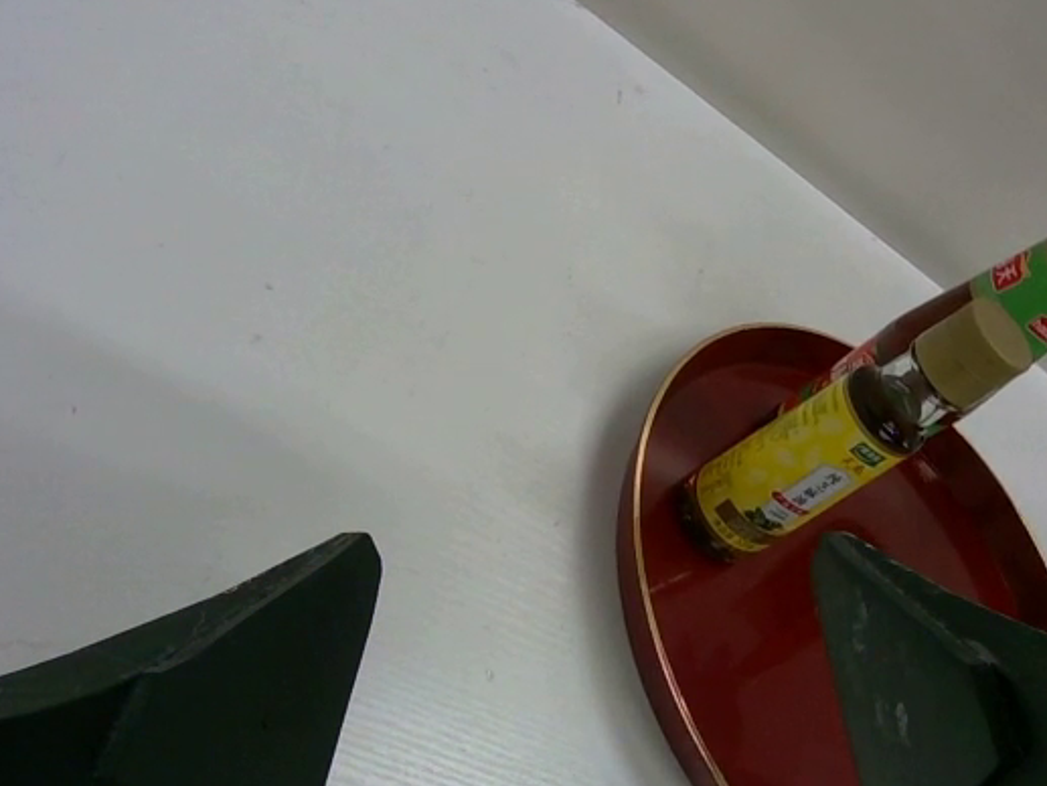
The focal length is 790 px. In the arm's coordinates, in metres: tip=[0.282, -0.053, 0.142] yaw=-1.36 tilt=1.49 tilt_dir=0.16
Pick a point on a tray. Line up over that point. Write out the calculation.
Tray: at (728, 649)
Where the gripper would land: (361, 720)
Offset right in the picture ≈ 0.143 m
Offset up in the picture ≈ 0.051 m
Picture right, in the arm's axes = (cos(yaw), sin(yaw)) = (cos(-1.36), sin(-1.36)) = (0.209, -0.978)
Picture up, in the arm's axes = (-sin(yaw), cos(yaw)) = (0.978, 0.209)
Move = offset right · picture right + offset up · picture up = 0.143 · (0.209, -0.978) + 0.051 · (0.978, 0.209) = (0.080, -0.129) m
Target = tip + move = (0.282, -0.053) + (0.080, -0.129) = (0.362, -0.182) m
Length of the move = √(0.080² + (-0.129)²) = 0.152 m
Lined up before moving (within 0.02 m)? 0.152 ≥ 0.02, so no
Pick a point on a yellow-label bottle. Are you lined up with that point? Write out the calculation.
Yellow-label bottle: at (859, 426)
Where the gripper would land: (361, 720)
Offset right in the picture ≈ 0.123 m
Offset up in the picture ≈ 0.095 m
Picture right, in the arm's axes = (cos(yaw), sin(yaw)) = (cos(-1.36), sin(-1.36)) = (0.209, -0.978)
Picture up, in the arm's axes = (-sin(yaw), cos(yaw)) = (0.978, 0.209)
Move = offset right · picture right + offset up · picture up = 0.123 · (0.209, -0.978) + 0.095 · (0.978, 0.209) = (0.119, -0.100) m
Target = tip + move = (0.282, -0.053) + (0.119, -0.100) = (0.401, -0.153) m
Length of the move = √(0.119² + (-0.100)²) = 0.155 m
Lined up (within 0.02 m)? 0.155 ≥ 0.02, so no
